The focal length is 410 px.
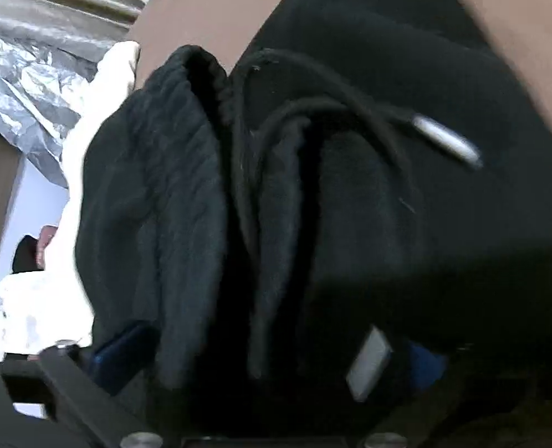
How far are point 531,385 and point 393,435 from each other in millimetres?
38

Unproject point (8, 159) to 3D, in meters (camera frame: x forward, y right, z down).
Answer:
(1.177, -0.898, -0.225)

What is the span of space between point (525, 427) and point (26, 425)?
8.5 cm

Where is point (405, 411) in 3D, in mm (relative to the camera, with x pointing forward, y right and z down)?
(66, 23, 33)

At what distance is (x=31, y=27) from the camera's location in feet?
3.547

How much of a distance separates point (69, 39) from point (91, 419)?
4.689ft

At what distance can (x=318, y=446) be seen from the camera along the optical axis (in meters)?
0.058

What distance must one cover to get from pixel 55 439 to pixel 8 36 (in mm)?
1502

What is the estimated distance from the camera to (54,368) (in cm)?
7.7

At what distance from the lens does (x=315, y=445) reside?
0.058 metres

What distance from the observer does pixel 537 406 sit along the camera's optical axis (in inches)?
2.38

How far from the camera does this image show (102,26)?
121.5 cm

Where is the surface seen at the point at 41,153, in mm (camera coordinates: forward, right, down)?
(1193, -765, -236)

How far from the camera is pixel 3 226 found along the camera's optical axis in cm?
112.3

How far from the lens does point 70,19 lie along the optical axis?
3.797 feet

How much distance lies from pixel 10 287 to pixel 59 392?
0.901 m

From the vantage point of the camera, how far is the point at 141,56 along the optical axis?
1.905 feet
